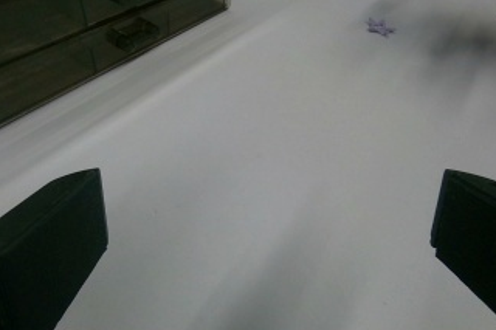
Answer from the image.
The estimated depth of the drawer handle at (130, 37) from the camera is 23.8 cm.
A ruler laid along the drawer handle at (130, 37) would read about 3.6 cm.
